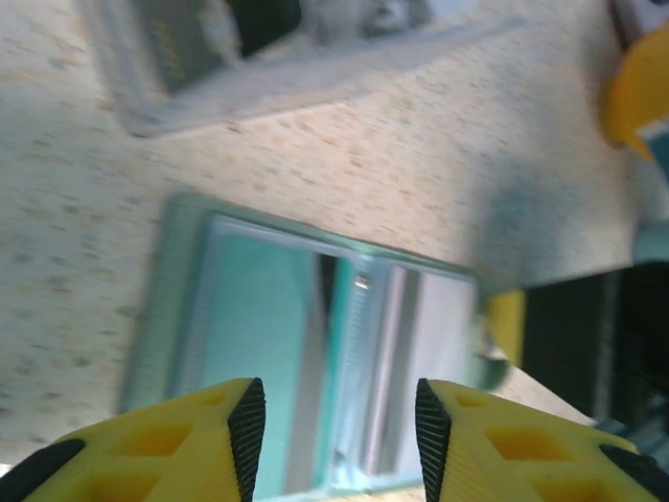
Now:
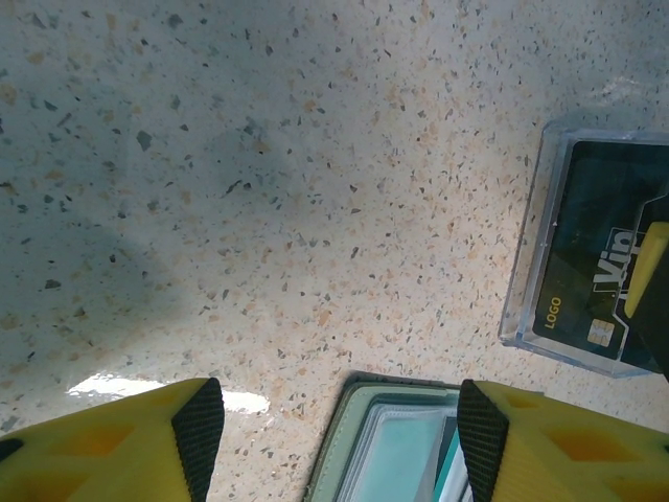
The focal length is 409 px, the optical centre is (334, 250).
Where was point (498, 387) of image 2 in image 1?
on the gripper
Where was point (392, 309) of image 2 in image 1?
out of view
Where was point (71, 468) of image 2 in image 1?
on the gripper
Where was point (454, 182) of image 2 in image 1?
out of view
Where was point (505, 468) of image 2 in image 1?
on the gripper
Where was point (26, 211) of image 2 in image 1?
out of view
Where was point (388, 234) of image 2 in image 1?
out of view
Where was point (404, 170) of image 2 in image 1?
out of view
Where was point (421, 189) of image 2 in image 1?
out of view
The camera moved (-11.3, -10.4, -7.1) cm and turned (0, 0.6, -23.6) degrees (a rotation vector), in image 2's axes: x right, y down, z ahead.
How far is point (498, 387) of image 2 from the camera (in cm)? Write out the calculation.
In image 1: it moves with the camera, so can't triangulate
Estimated depth ≈ 8.3 cm
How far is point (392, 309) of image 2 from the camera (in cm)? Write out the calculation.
In image 1: out of view, so can't triangulate
Estimated depth ≈ 15.7 cm
